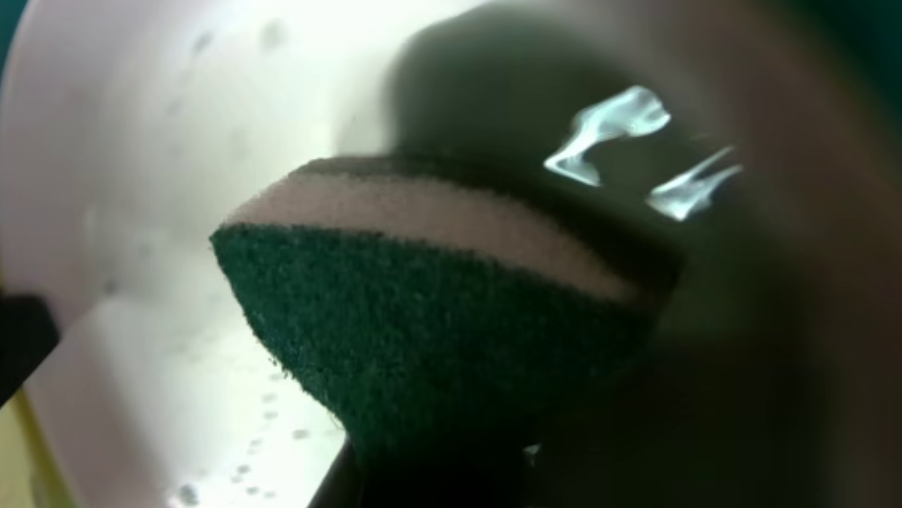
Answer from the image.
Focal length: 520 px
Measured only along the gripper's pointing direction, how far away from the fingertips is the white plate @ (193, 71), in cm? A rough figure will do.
3 centimeters

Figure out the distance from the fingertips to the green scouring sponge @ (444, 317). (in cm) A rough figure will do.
4 centimeters

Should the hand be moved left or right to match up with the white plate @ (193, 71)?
left

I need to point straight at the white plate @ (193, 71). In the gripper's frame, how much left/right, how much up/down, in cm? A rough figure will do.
left 4 centimeters, up 6 centimeters

